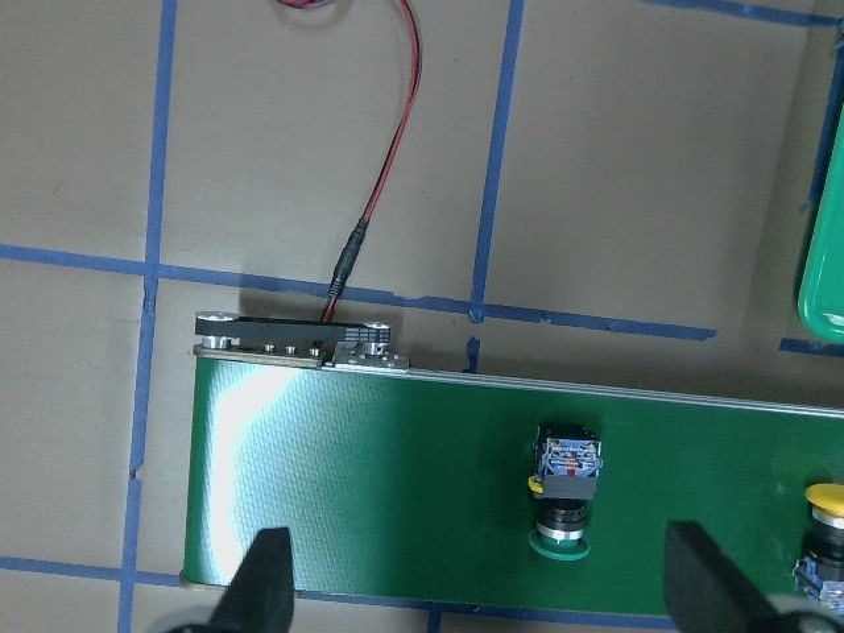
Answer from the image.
How far does the hand have to reach forward to get level with the yellow button at (824, 495) in millimeters? Return JSON. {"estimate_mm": 235}
L/R offset to the yellow button at (824, 495) from the tips in millimeters? Return JSON. Count right as positive. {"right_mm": 249}
